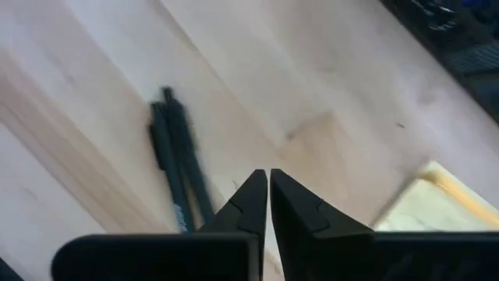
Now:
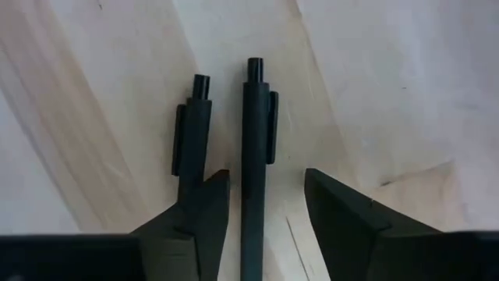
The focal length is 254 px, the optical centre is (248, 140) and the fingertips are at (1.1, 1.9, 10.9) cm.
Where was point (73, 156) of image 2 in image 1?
[90, 186]
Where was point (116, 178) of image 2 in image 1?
[117, 187]
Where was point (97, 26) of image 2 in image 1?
[76, 93]
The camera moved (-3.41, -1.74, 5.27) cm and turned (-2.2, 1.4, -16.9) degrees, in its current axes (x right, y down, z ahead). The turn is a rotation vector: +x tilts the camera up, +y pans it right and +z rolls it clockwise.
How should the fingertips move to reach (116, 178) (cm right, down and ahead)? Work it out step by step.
Same point in image 1: (117, 187)
Lens distortion: small
Without the rotation = (117, 187) rotated by (2.2, -1.4, 16.9) degrees = (103, 136)
Parallax in y = 136 - 178 = -42 px
Pixels from centre = 136 - 140 = -4 px
Depth = (focal length * move down - pixels from centre * move ahead) / parallax = (254 * (-1.74) - (-4) * 5.27) / (-42) = (-441.96 - (-21.08)) / (-42) = -420.88 / (-42) = 10.0 cm
Right of the camera = (x - centre x) * depth / focal length = (116 - 248) * 10.0 / 254 = -5.2 cm
Down from the camera = (y - centre y) * depth / focal length = (178 - 140) * 10.0 / 254 = 1.5 cm
Offset = (right, down, depth) - fingertips = (-5.2, 1.5, 10.0) - (1.1, 1.9, 10.9) = (-6.3, -0.4, -0.9) cm
Between the fingers? no
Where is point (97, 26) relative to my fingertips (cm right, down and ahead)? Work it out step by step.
Same point in image 1: (76, 93)
Lens distortion: small
Without the rotation = (76, 93) rotated by (2.2, -1.4, 16.9) degrees = (88, 32)
Parallax in x = 88 - 97 = -9 px, too small to triangulate
Estimated depth: about 9.9 cm
Right of the camera = (x - centre x) * depth / focal length = (97 - 248) * 9.9 / 254 = -5.9 cm
Down from the camera = (y - centre y) * depth / focal length = (26 - 140) * 9.9 / 254 = -4.4 cm
Offset = (right, down, depth) - fingertips = (-5.9, -4.4, 9.9) - (1.1, 1.9, 10.9) = (-7.0, -6.3, -1.0) cm
Between the fingers? no
